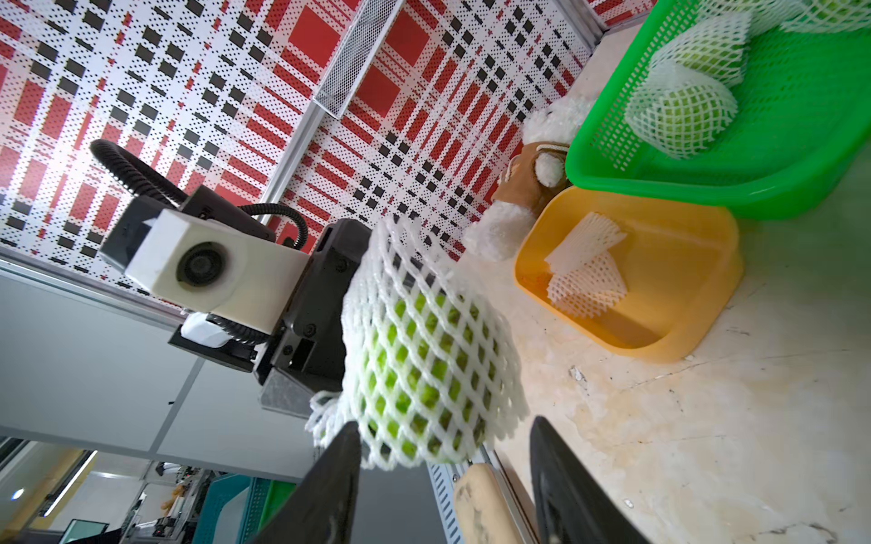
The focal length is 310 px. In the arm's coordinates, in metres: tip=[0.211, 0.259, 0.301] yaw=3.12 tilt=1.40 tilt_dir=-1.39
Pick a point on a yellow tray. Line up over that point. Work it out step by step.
Yellow tray: pixel (701, 329)
Going straight down, the gripper lands: below the image
Error right in the image ≈ 0.061 m
Error up in the image ≈ 0.139 m
Image right, in the arm's axes = (cos(yaw), sin(yaw)) = (cos(3.12), sin(3.12)) = (-1.000, 0.022)
Image up, in the arm's axes = (-sin(yaw), cos(yaw)) = (-0.022, -1.000)
Move = error right × image right + error up × image up = 0.061 × (-1.000, 0.022) + 0.139 × (-0.022, -1.000) = (-0.064, -0.138) m
Target = tip + move = (0.211, 0.259) + (-0.064, -0.138) = (0.147, 0.121) m
Distance to move = √((-0.064)² + (-0.138)²) = 0.152 m
Already lined up (within 0.02 m)? 0.152 ≥ 0.02, so no
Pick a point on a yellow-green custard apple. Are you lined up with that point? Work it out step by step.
Yellow-green custard apple: pixel (415, 372)
Going straight down, the gripper lands: below the image
Error right in the image ≈ -0.009 m
Error up in the image ≈ 0.024 m
Image right, in the arm's axes = (cos(yaw), sin(yaw)) = (cos(3.12), sin(3.12)) = (-1.000, 0.022)
Image up, in the arm's axes = (-sin(yaw), cos(yaw)) = (-0.022, -1.000)
Move = error right × image right + error up × image up = -0.009 × (-1.000, 0.022) + 0.024 × (-0.022, -1.000) = (0.008, -0.024) m
Target = tip + move = (0.211, 0.259) + (0.008, -0.024) = (0.219, 0.235) m
Distance to move = √(0.008² + (-0.024)²) = 0.025 m
Lined up (within 0.02 m)? 0.025 ≥ 0.02, so no
